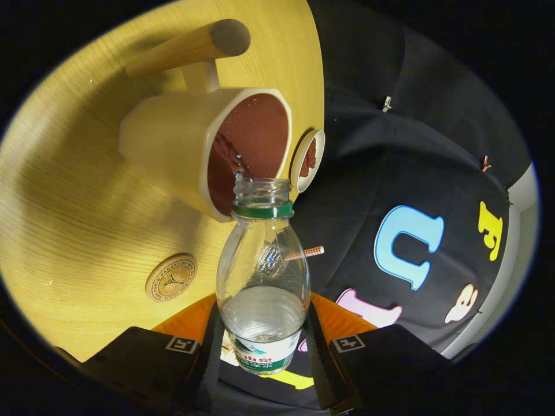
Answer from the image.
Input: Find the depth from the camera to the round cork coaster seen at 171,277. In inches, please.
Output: roughly 7.8 in
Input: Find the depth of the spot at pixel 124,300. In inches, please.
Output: roughly 5.0 in
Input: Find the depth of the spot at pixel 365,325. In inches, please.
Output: roughly 3.1 in
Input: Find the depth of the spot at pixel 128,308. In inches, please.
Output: roughly 5.3 in
